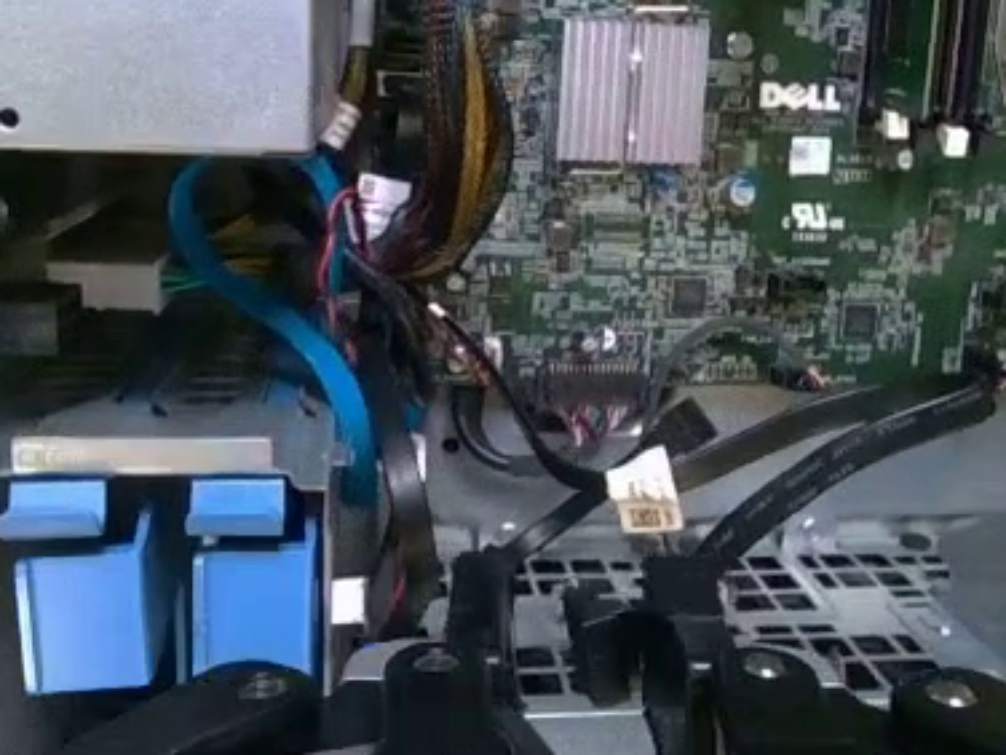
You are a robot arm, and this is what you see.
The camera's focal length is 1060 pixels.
Looking at the picture, what's the actual width of the white tag @ <638, 485>?
Answer:
approximately 14 mm
Estimate depth: the white tag @ <638, 485>.
Answer:
approximately 217 mm
